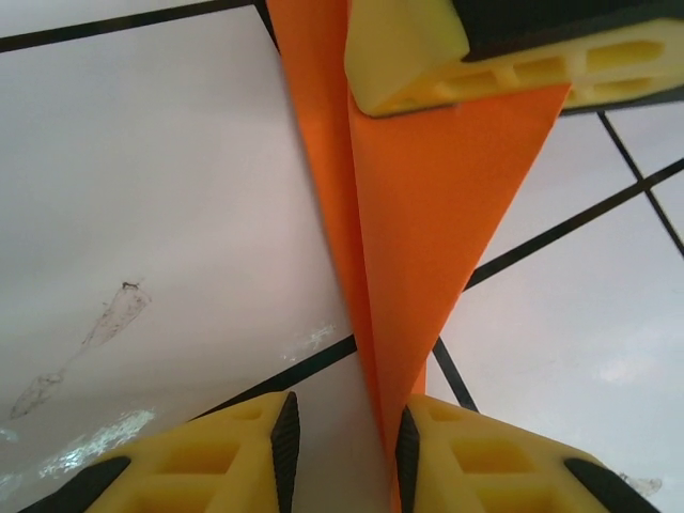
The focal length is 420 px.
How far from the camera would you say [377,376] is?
0.310 feet

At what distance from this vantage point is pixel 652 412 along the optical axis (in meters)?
0.123

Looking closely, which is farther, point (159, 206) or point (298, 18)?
point (298, 18)

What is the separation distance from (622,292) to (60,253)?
155 mm

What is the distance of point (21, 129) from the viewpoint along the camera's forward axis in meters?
0.096

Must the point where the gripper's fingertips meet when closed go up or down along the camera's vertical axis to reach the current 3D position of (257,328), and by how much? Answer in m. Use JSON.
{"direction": "up", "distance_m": 0.018}

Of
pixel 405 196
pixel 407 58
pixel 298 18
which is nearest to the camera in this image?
pixel 407 58

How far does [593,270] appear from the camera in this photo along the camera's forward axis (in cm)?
13.0

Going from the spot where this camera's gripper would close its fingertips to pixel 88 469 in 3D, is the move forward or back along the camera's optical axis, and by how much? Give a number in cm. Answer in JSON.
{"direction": "back", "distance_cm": 3.3}

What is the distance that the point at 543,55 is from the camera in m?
0.063

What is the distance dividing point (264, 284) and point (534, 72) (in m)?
0.071

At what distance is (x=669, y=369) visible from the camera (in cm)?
12.9

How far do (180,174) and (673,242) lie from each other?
15.9 centimetres

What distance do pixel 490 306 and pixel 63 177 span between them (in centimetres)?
11.2

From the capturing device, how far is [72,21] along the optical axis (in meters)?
0.105

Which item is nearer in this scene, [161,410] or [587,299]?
[161,410]

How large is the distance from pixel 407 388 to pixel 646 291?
0.095 m

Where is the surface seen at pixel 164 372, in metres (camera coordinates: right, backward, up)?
(-0.038, -0.091, -0.025)

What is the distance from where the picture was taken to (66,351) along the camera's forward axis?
0.088 m

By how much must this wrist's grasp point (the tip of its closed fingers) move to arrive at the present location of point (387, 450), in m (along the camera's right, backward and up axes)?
(0.009, -0.003, -0.010)

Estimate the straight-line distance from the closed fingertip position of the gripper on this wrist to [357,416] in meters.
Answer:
0.007

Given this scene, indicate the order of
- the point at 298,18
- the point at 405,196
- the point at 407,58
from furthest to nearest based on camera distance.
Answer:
the point at 298,18
the point at 405,196
the point at 407,58

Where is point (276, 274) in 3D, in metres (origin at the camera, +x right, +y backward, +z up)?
(-0.016, -0.103, -0.004)

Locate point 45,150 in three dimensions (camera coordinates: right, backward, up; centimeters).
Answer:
(-6.8, -9.6, 2.5)

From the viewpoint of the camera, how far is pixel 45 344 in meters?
0.087

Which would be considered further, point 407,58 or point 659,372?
point 659,372
